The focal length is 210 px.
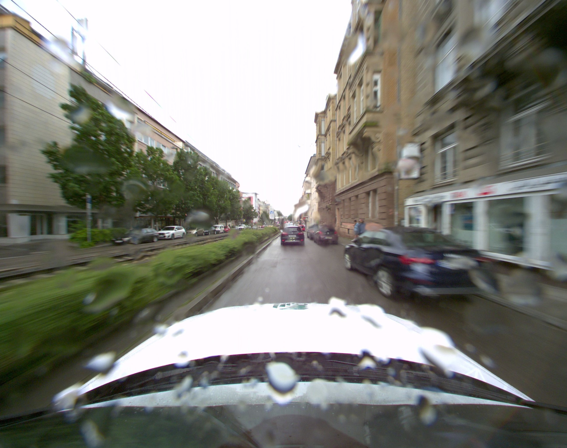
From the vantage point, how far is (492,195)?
18.5ft

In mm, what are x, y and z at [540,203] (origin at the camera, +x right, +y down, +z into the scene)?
(5604, -416, 4694)

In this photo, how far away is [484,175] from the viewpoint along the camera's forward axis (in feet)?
20.6

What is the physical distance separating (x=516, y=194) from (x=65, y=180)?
83.1 feet

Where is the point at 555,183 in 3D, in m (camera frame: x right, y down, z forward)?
(5.42, -0.78, 4.29)

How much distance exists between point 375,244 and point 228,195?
48.4 meters

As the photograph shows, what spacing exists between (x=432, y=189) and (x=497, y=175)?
271cm

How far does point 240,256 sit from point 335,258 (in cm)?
419

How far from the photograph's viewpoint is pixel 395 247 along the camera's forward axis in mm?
4332

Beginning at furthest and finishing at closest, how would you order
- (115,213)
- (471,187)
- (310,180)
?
(310,180) → (115,213) → (471,187)

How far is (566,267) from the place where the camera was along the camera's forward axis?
4170 millimetres

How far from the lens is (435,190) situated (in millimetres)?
8407

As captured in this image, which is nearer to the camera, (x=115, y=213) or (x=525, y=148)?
(x=525, y=148)

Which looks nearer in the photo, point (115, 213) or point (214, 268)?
point (214, 268)

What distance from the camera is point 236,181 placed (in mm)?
78709

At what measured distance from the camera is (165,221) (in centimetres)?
3662

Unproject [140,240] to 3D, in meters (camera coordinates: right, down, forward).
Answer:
(-13.41, 1.61, 19.37)

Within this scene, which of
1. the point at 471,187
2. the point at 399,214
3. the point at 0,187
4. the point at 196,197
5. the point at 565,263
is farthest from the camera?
the point at 196,197

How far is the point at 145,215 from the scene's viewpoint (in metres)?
30.4

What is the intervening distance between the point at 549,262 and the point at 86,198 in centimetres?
2836

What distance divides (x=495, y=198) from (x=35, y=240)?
29.4 m

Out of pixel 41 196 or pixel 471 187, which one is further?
pixel 41 196

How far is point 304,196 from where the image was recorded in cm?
7963
